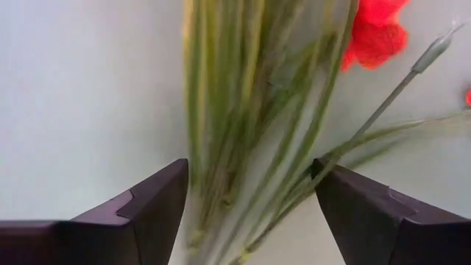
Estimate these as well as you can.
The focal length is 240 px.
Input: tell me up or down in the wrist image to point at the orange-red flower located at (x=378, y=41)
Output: up
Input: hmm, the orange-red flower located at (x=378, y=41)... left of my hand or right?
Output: right
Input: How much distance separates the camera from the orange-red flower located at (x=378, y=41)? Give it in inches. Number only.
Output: 3.6
